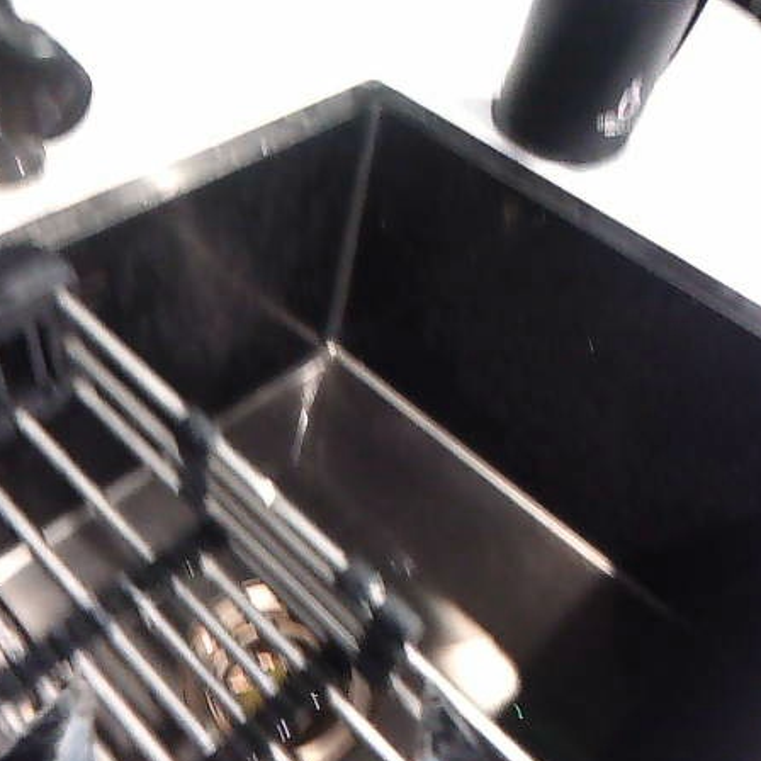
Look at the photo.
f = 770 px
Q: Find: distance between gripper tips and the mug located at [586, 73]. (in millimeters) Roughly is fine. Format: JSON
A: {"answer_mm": 418}
